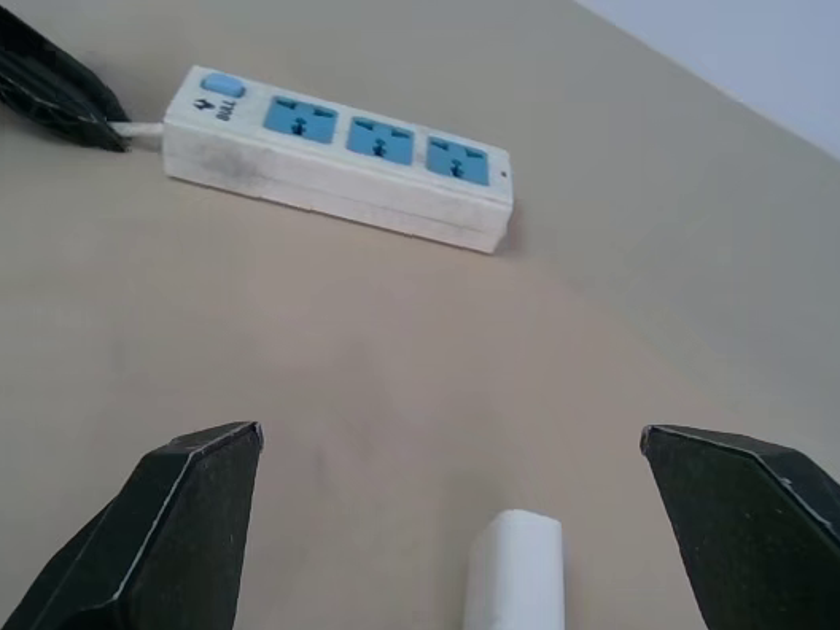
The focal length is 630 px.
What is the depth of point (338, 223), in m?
0.320
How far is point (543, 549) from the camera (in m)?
0.204
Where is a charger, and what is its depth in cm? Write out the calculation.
Location: (516, 603)
Edges: (464, 611), (564, 617)
Size in the image = √((564 − 464)² + (617 − 611)²) = 100 px
Real size ≈ 3.3 cm
Distance from the camera = focal length × real size / size in the image = 630 × 3.3 / 100 = 20.8 cm
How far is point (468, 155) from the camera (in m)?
0.333
